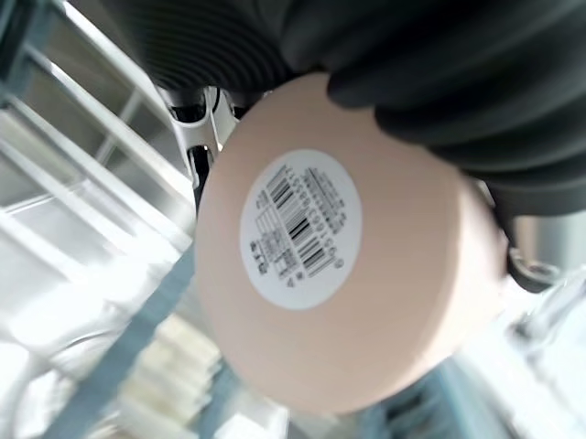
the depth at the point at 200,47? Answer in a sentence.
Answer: The distance from the camera to the point at 200,47 is 0.077m.
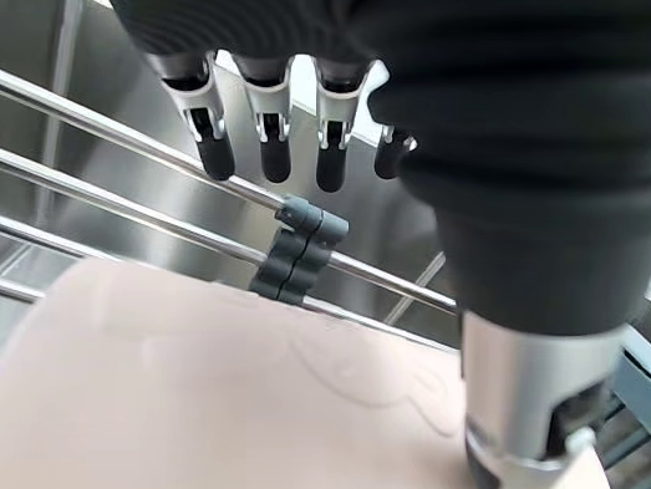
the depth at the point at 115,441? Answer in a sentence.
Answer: The distance from the camera to the point at 115,441 is 0.063m.
